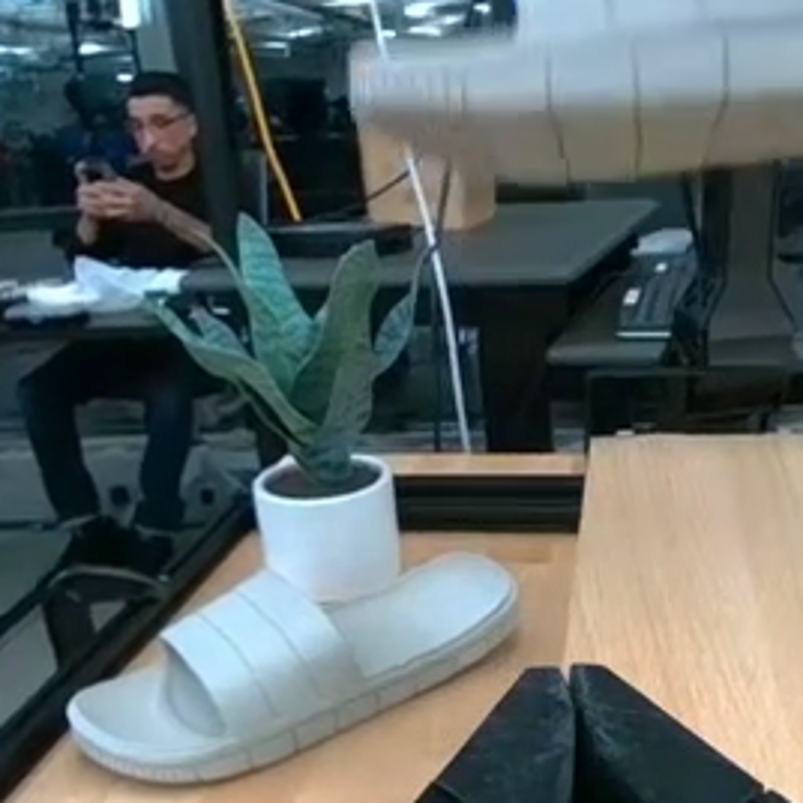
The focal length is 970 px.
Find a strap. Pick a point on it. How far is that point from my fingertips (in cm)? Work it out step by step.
Where the fingertips would meet: pixel (569, 709), depth ≈ 11.0 cm
Strap: pixel (262, 651), depth ≈ 49.9 cm
Ahead = object depth − fingertip depth = 49.9 − 11.0 = 38.9 cm
Right of the fingertips ≈ -12.2 cm
Down from the fingertips ≈ 3.8 cm
Total distance = √(ahead² + right² + down²) = √(38.9² + (-12.2)² + 3.8²) = 40.9 cm
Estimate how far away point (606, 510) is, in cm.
40.0
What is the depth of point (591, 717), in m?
0.09
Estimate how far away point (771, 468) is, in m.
0.43
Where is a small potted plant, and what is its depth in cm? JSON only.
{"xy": [307, 367], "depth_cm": 60.5}
